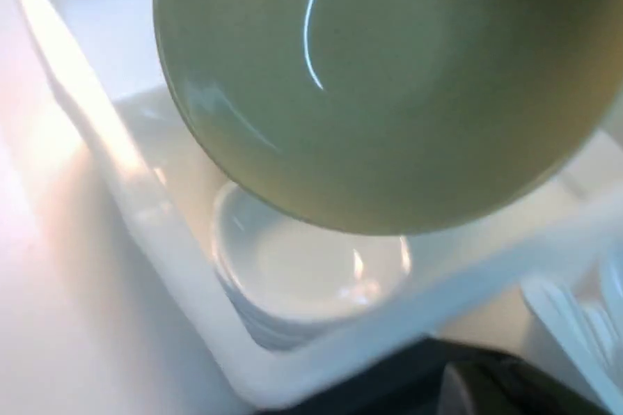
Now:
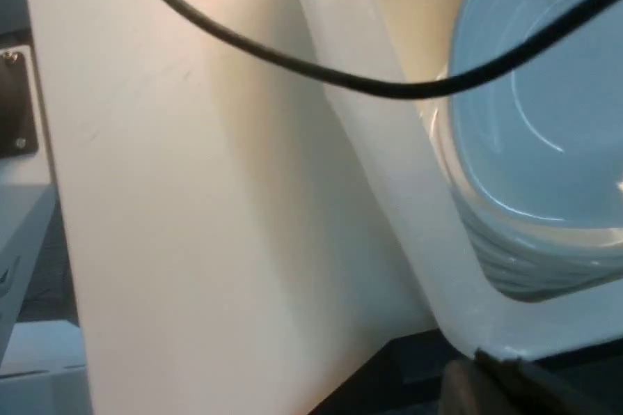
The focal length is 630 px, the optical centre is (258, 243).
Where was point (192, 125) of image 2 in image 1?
[38, 285]
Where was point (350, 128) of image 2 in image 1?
[142, 255]
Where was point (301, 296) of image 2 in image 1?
[145, 408]
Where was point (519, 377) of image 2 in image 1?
on the gripper
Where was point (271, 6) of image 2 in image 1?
[97, 187]
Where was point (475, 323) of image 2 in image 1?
[245, 372]
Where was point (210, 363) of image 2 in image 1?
out of view
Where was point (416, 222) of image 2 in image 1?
[195, 310]
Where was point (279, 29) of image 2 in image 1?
[105, 203]
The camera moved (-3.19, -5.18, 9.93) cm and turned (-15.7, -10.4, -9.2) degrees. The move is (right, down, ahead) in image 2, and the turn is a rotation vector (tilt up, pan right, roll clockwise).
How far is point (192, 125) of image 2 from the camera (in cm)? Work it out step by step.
Match in image 1: (38, 285)
Lens distortion: small
Corrected for the turn = (38, 285) rotated by (15.7, 10.4, 9.2) degrees = (166, 86)
Parallax in y = 86 − 125 = -39 px
Pixels from centre = 86 − 243 = -157 px
Depth = (focal length × move down − pixels from centre × move ahead) ÷ parallax = (630 × (-5.18) − (-157) × 9.93) ÷ (-39) = (-3263.4 − (-1559.01)) ÷ (-39) = -1704.39 ÷ (-39) = 43.7 cm
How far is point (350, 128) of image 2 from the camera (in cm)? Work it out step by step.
Match in image 1: (142, 255)
Lens distortion: small
Corrected for the turn = (142, 255) rotated by (15.7, 10.4, 9.2) degrees = (270, 70)
Parallax in x = 270 − 350 = -80 px
Pixels from centre = 270 − 258 = 12 px
Depth = (focal length × move right − pixels from centre × move ahead) ÷ parallax = (630 × (-3.19) − 12 × 9.93) ÷ (-80) = (-2009.7 − 119.16) ÷ (-80) = -2128.86 ÷ (-80) = 26.6 cm
